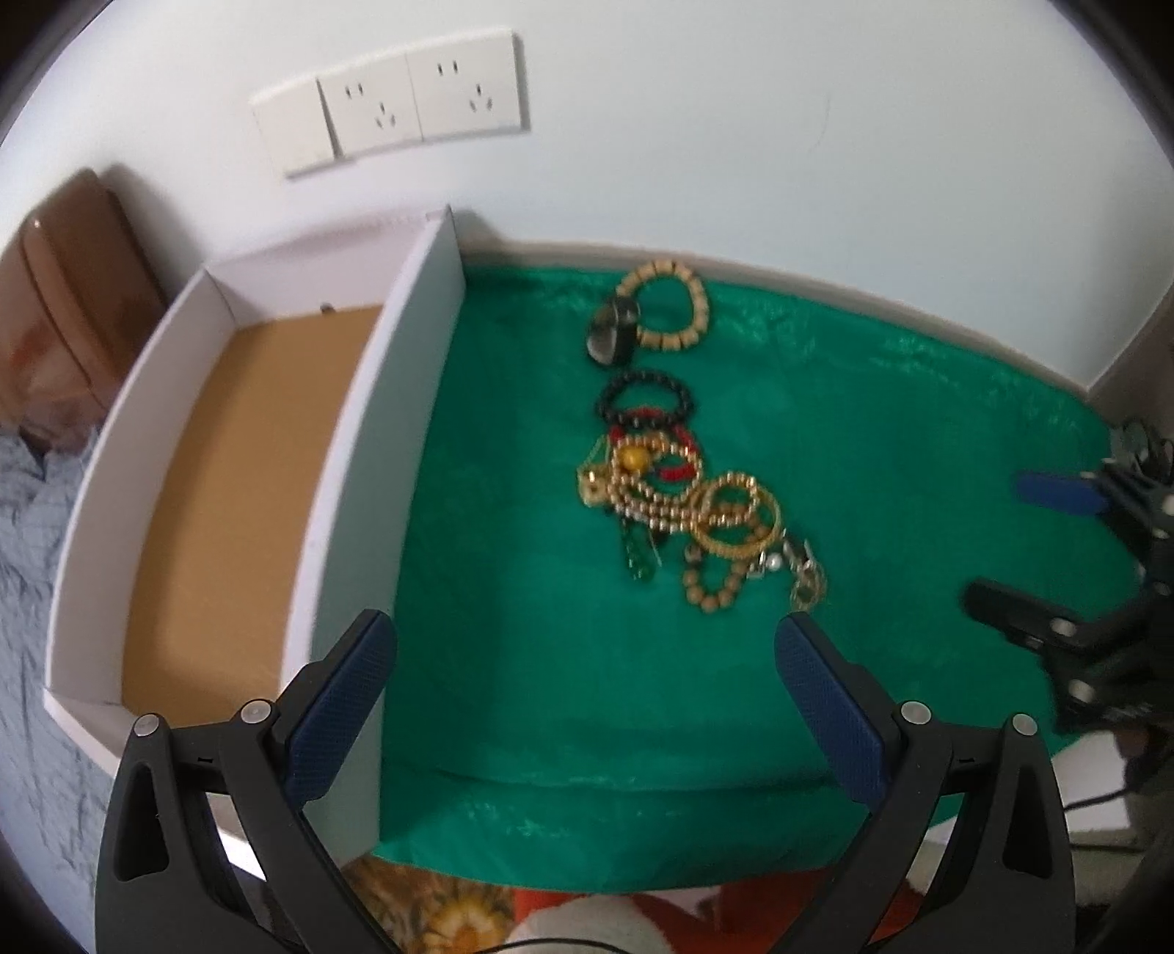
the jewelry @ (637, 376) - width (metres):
0.08
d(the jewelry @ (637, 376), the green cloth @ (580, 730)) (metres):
0.27
